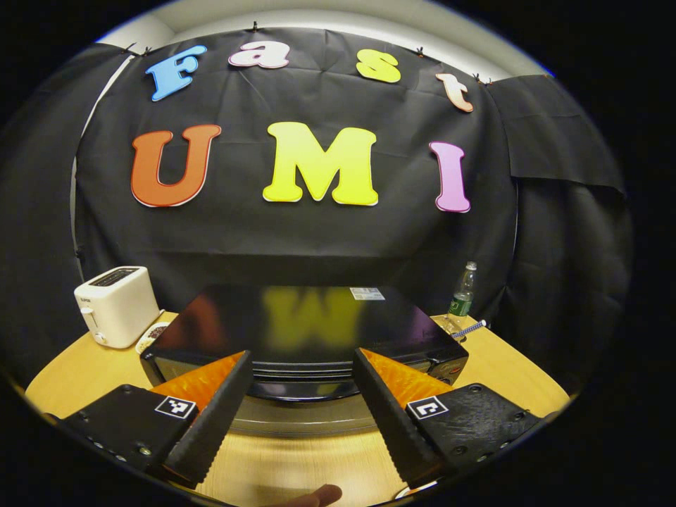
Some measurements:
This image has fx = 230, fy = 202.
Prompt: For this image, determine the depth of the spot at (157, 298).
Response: Close to 51 cm.

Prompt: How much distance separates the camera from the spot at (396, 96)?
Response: I'd estimate 64 cm.

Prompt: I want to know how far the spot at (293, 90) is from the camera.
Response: I'd say 54 cm.

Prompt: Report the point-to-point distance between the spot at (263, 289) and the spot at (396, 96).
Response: Around 88 cm, point to point.

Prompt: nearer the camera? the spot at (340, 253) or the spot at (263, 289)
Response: The spot at (263, 289) is closer to the camera.

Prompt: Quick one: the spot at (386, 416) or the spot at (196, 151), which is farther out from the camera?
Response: Probably the spot at (196, 151).

